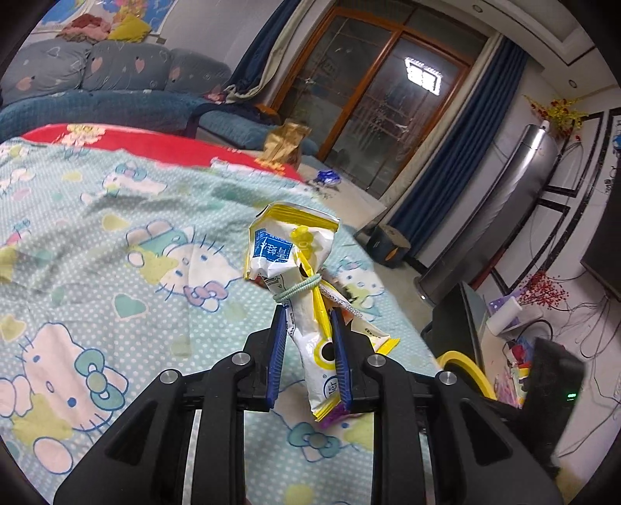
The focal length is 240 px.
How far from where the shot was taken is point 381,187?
2308mm

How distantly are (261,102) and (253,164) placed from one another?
2.352 meters

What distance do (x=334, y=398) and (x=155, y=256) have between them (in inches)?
7.79

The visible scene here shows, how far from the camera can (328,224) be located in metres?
0.119

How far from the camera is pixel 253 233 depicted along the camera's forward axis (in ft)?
0.403

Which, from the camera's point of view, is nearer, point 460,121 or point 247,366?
point 247,366

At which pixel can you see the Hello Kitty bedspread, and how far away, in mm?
(117, 233), 179 mm

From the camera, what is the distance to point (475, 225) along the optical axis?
1.492m

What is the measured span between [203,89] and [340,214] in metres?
2.422

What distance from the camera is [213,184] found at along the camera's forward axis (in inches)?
12.07

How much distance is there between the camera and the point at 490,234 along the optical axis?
1.421 meters

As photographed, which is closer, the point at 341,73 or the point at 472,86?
the point at 472,86

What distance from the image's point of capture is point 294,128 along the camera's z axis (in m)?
0.897

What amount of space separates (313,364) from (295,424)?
8.6 cm

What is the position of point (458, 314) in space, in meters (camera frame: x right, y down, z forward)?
(0.755, 0.299, 1.013)

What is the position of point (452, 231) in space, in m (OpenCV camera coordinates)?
(1.313, -0.216, 1.896)

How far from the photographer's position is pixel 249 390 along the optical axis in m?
0.064
